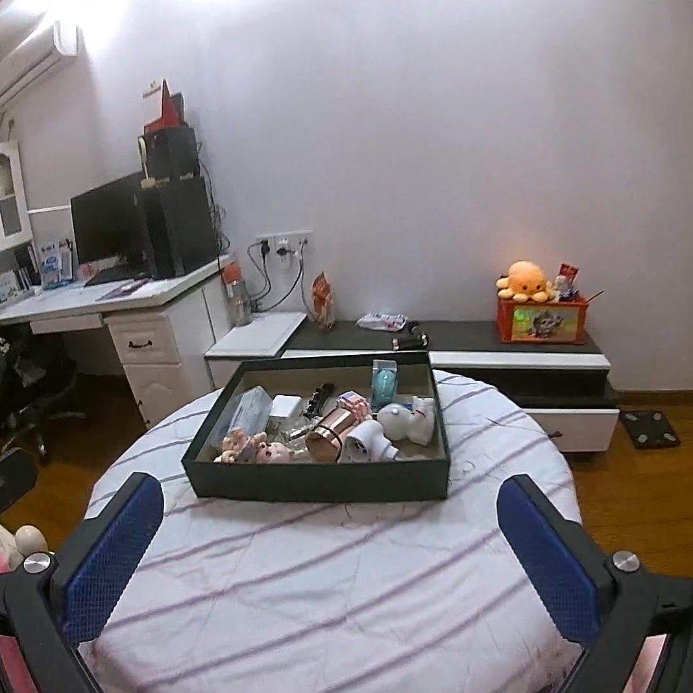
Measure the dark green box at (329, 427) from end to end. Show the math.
True size ≈ 29.1 cm
Opposite edges: (197, 431), (443, 425)
Apparent size = √((443 - 197)² + (431 - 425)²) = 246 px
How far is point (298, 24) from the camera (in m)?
1.141
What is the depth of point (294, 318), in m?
1.669
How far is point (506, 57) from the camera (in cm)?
102.6
